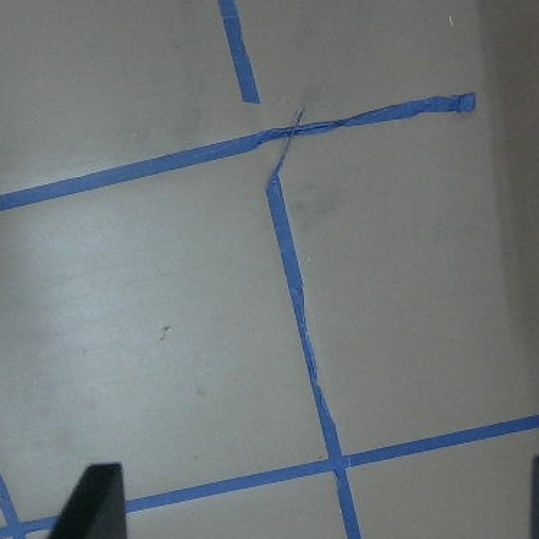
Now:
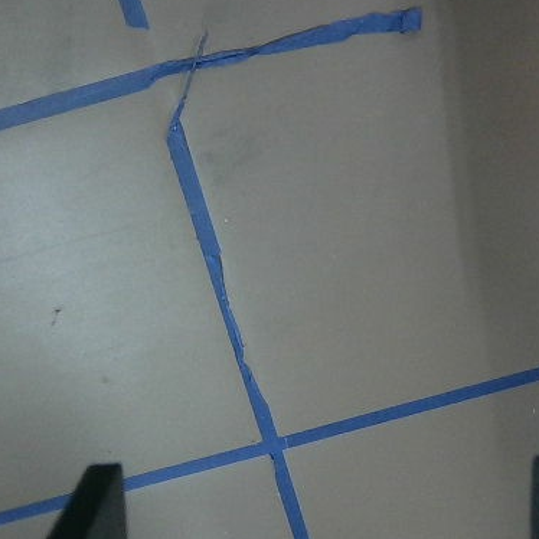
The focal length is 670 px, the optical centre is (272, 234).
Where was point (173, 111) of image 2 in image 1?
[273, 168]
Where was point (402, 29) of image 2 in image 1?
[459, 110]
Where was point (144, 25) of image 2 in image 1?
[256, 101]
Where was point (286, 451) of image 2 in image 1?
[348, 470]
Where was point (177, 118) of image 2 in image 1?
[276, 174]
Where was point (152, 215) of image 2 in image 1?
[249, 252]
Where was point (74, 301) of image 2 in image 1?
[180, 321]
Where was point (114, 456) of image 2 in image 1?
[200, 462]
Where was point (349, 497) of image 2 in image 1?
[404, 519]
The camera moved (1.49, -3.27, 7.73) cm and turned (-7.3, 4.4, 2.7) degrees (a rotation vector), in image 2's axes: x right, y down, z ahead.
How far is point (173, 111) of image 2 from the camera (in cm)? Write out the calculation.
In image 1: (273, 168)
Lens distortion: small
Corrected for the turn = (273, 168) rotated by (7.3, -4.4, -2.7) degrees = (216, 81)
Shift in x = 216 - 173 = 43 px
Pixels from centre = 216 - 272 = -56 px
Depth = (focal length * move right - pixels from centre * move ahead) / shift = (670 * 1.49 - (-56) * 7.73) / 43 = (998.3 - (-432.88)) / 43 = 1431.18 / 43 = 33.3 cm
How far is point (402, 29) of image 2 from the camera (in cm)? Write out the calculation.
In image 1: (459, 110)
Lens distortion: small
Corrected for the turn = (459, 110) rotated by (7.3, -4.4, -2.7) degrees = (402, 14)
Shift in y = 14 - 29 = -15 px
Pixels from centre = 14 - 234 = -220 px
Depth = (focal length * move down - pixels from centre * move ahead) / shift = (670 * (-3.27) - (-220) * 7.73) / (-15) = (-2190.9 - (-1700.6)) / (-15) = -490.3 / (-15) = 32.7 cm
